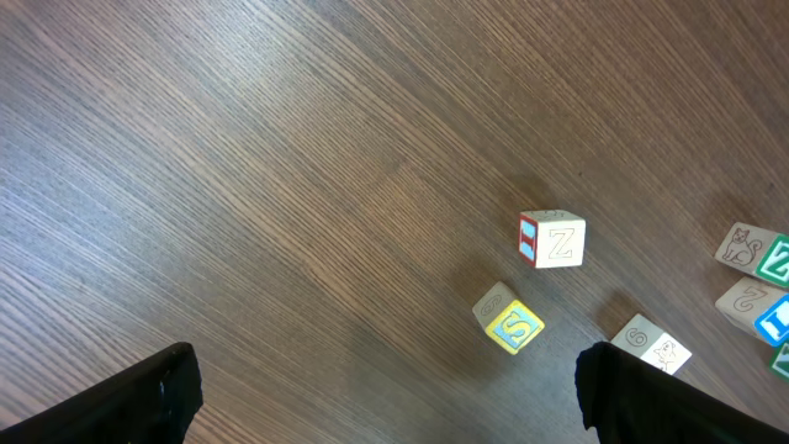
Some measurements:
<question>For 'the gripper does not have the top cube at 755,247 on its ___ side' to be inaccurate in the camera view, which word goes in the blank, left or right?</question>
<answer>right</answer>
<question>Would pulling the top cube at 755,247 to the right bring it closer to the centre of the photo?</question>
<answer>no</answer>
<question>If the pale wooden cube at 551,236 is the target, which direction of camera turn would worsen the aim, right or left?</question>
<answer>left</answer>
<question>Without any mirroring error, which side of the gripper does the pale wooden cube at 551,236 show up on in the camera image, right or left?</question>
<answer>right</answer>
